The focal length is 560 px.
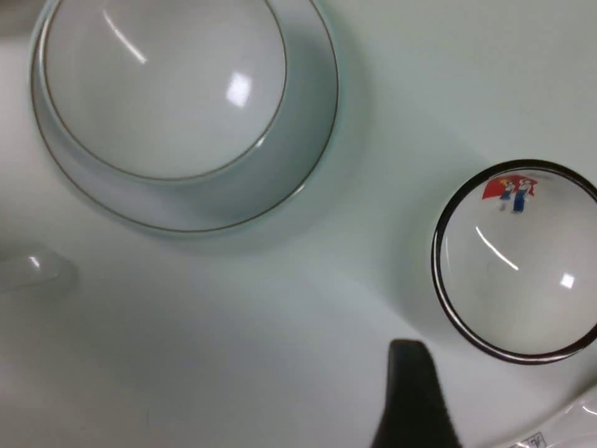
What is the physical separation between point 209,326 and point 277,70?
0.163 metres

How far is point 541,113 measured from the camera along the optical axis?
370 mm

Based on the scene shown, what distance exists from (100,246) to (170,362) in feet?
0.265

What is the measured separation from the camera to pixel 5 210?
0.338 metres

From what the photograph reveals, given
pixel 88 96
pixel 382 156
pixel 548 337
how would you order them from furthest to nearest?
pixel 382 156 > pixel 88 96 > pixel 548 337

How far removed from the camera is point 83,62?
0.334 meters

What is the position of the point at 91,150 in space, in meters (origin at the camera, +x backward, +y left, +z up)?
(-0.329, 0.118, 0.042)

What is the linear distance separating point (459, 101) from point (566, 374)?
19.0cm

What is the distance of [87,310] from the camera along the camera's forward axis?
13.32 inches

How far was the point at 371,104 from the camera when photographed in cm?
36.1

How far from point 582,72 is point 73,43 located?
321 mm

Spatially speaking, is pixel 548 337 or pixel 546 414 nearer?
pixel 548 337

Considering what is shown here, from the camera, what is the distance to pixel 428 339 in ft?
1.161

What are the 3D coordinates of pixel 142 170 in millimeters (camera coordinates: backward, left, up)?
(-333, 91, 31)

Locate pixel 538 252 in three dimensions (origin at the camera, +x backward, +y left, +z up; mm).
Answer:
(-338, -146, -18)

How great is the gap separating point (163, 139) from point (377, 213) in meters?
0.139

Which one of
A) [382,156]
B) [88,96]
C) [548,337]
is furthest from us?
[382,156]

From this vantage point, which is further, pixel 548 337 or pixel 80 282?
pixel 80 282

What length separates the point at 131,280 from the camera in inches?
13.44

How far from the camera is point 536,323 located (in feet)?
1.048

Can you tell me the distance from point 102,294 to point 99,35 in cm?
15.2

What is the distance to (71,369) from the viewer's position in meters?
0.335
